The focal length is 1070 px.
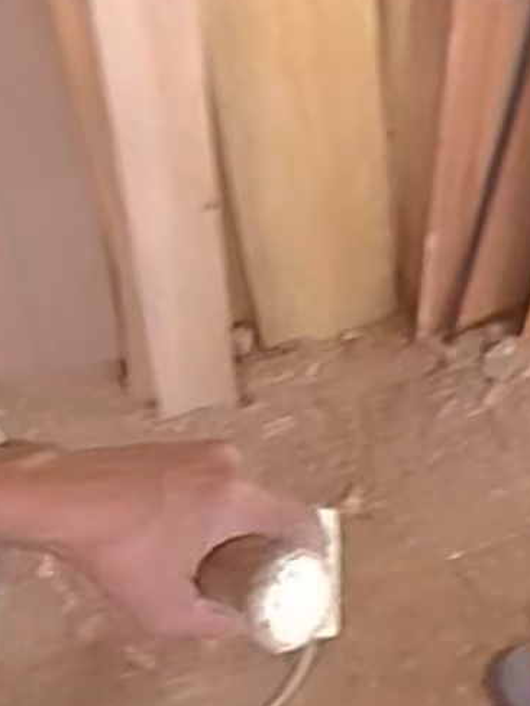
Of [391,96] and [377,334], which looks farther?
[377,334]

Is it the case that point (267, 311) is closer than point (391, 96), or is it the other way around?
point (391, 96)

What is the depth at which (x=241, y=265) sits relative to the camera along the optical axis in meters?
1.46

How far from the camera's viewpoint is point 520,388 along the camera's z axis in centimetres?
149.6

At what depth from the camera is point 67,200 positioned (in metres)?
1.30

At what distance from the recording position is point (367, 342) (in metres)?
1.54

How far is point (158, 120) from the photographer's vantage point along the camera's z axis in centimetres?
119.6

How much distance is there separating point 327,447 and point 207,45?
557mm

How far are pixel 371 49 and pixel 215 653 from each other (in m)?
0.74

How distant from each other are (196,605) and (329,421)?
0.94 metres

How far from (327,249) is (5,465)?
3.179ft

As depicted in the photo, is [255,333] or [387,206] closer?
[387,206]

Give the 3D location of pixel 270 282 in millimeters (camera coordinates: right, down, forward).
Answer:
(7, -97, 1474)

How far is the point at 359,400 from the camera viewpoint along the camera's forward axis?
59.26 inches

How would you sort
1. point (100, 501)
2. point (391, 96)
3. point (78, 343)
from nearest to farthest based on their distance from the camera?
point (100, 501) < point (391, 96) < point (78, 343)

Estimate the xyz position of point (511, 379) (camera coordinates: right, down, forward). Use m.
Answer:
(0.341, 0.036, 1.498)

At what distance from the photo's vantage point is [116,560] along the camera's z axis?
51.1 cm

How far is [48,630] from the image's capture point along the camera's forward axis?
135.0cm

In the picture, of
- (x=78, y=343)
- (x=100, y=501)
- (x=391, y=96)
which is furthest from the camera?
(x=78, y=343)

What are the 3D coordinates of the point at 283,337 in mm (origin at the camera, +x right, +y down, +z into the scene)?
(26, -23, 1541)

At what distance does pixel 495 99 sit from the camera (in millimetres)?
1261

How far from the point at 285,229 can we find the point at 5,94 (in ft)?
1.33
